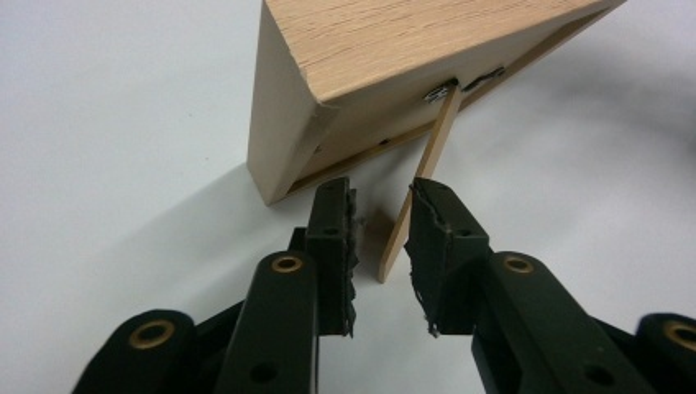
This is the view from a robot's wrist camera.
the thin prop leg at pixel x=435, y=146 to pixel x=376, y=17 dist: 7.4 centimeters.
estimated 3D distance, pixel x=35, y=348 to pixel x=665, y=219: 31.2 centimeters.
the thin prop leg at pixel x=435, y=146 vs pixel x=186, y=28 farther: Pixel x=186, y=28.
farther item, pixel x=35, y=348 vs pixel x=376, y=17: Pixel x=35, y=348.
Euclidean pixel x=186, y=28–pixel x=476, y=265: 26.0 centimeters.
